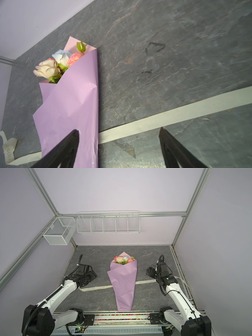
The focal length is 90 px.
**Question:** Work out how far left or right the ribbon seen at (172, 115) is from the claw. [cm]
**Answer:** right 11.6 cm

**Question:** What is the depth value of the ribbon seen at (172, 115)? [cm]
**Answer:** 20.2 cm

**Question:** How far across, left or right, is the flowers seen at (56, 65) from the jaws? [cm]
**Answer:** left 20.1 cm

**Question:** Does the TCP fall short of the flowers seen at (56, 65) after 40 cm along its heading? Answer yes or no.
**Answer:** no

